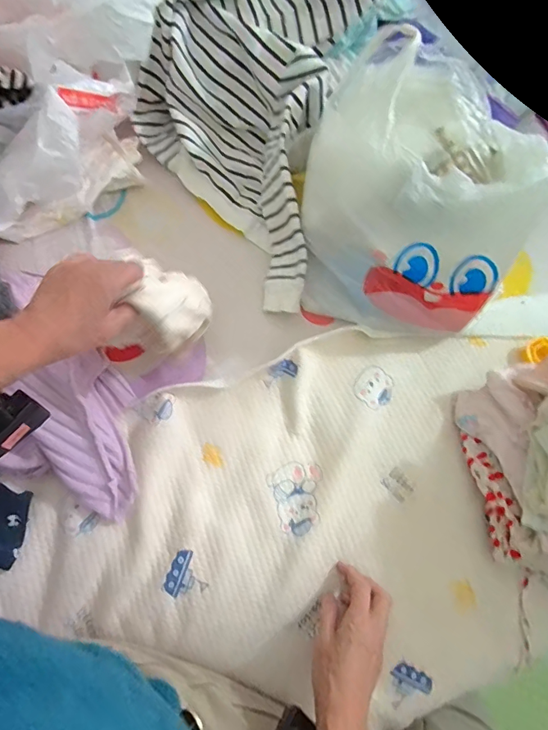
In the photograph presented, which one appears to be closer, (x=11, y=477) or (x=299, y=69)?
(x=11, y=477)

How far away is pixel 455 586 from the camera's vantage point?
0.497 m

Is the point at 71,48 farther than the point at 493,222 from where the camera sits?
Yes

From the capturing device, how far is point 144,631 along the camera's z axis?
46.6 cm

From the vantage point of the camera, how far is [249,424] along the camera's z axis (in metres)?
0.556

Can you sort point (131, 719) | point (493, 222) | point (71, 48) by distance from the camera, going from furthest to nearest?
point (71, 48)
point (493, 222)
point (131, 719)

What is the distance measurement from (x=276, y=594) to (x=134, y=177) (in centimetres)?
64.3

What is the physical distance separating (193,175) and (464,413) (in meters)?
0.540

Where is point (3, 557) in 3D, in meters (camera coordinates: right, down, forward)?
(-0.308, 0.218, 0.459)

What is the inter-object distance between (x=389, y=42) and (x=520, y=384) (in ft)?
1.411

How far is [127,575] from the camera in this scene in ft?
1.570

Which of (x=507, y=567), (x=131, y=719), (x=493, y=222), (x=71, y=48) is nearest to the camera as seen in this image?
(x=131, y=719)

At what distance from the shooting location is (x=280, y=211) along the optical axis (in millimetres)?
607

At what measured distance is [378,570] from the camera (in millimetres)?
504

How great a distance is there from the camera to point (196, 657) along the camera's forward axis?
473mm

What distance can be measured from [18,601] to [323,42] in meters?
0.822

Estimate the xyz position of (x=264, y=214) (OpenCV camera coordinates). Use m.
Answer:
(-0.015, -0.233, 0.643)

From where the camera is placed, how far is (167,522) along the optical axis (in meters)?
0.490

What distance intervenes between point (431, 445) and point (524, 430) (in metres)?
0.108

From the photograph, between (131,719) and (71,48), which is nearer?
(131,719)

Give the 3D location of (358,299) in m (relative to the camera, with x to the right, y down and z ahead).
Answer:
(0.117, -0.090, 0.572)

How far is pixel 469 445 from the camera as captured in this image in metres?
0.541

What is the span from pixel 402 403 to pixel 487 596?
25.1cm
